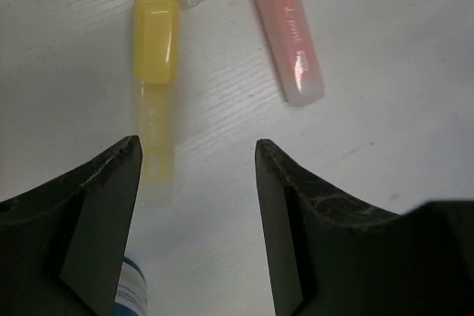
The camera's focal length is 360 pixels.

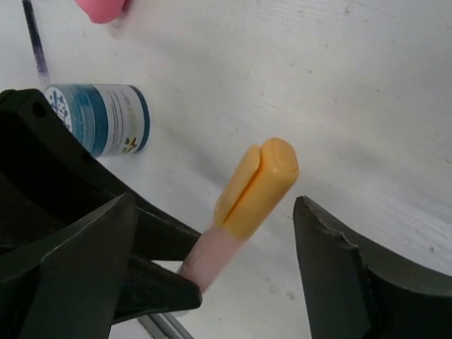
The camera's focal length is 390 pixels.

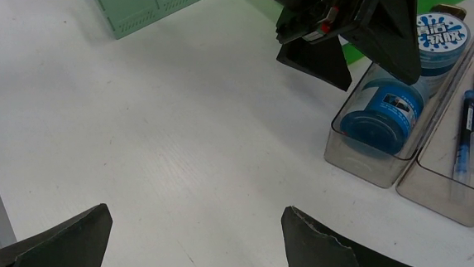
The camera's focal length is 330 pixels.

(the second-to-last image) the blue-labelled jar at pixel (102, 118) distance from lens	31 cm
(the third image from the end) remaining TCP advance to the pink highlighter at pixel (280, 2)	8 cm
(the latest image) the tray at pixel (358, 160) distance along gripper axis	14 cm
